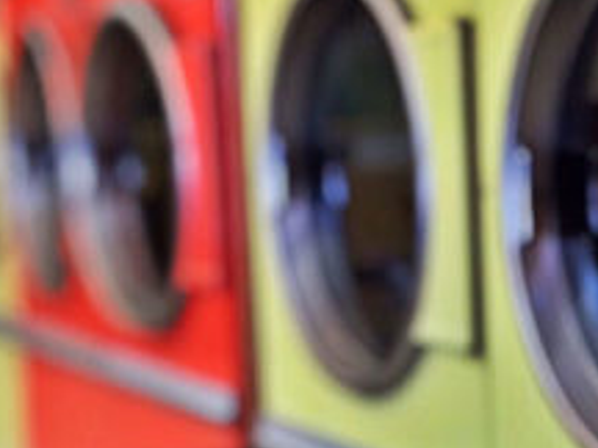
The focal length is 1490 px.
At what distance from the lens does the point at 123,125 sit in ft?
11.0

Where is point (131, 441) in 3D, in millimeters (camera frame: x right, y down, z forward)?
(-350, 466, 3308)

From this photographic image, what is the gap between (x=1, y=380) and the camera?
424 cm

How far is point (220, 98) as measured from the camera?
2.79m

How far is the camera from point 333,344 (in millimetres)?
2514

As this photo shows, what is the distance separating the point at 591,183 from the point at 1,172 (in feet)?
7.88

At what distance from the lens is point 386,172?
242cm

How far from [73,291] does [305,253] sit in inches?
44.2

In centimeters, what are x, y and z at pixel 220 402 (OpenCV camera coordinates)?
(-14, 33, 284)

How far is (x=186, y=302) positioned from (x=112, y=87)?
0.61m

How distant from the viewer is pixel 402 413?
224 centimetres

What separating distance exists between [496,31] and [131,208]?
1.57 metres

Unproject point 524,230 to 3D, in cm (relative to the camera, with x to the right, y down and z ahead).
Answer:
(28, 1, 186)

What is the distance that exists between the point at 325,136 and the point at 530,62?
819 millimetres

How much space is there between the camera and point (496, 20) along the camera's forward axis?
1901 mm

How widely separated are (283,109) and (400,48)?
1.75ft

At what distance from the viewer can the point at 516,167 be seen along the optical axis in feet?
6.13

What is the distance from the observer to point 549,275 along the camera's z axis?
1.86m
